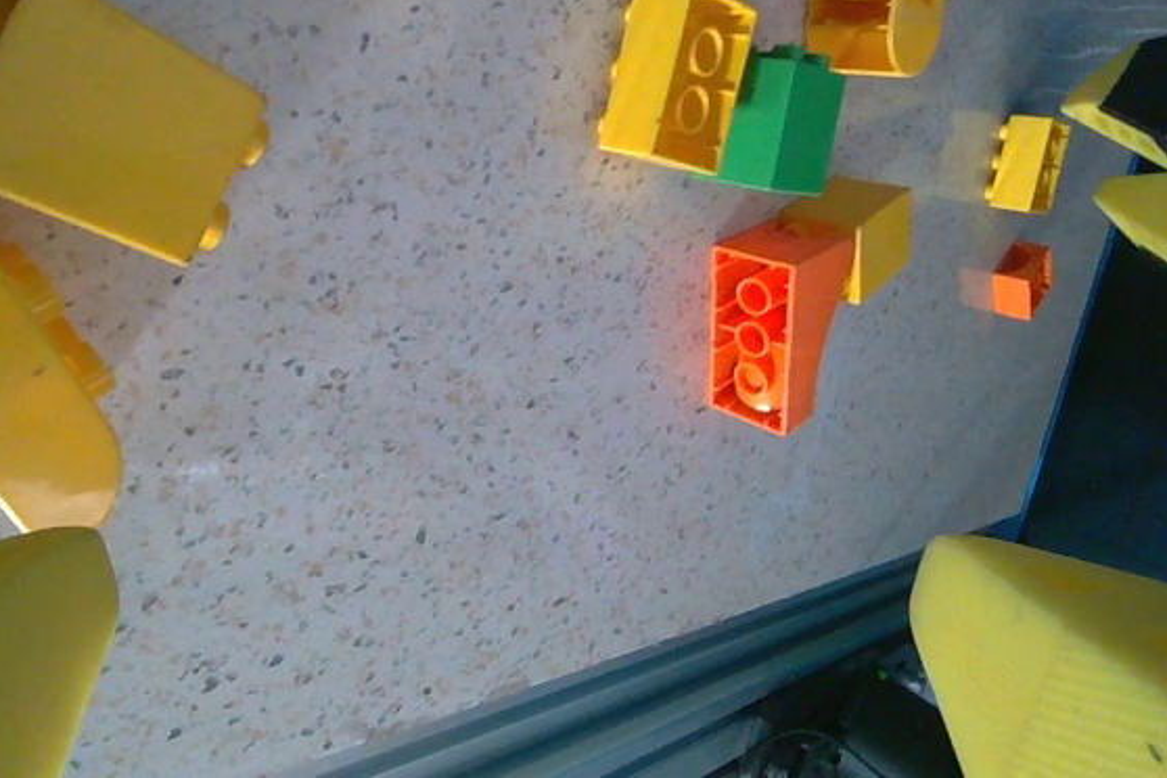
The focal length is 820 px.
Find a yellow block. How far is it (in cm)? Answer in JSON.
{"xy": [70, 109], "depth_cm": 11.7}
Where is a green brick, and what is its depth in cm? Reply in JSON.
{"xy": [781, 139], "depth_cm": 23.6}
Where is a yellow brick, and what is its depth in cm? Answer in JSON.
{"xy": [678, 72], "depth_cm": 21.7}
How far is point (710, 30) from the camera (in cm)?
22.1
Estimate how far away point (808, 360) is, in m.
0.280
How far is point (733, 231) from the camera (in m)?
0.287
